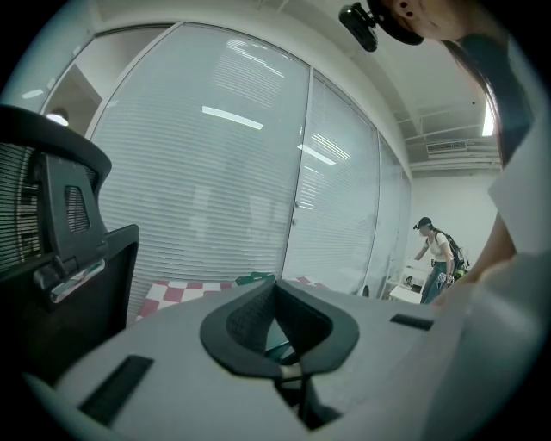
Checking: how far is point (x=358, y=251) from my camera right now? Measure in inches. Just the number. 41.5
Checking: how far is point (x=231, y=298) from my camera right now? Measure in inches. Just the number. 2.9
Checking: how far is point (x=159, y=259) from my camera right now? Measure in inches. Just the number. 16.5
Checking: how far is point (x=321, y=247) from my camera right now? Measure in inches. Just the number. 31.9
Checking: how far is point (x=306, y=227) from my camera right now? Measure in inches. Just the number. 29.0
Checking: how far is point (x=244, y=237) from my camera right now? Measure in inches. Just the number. 23.0
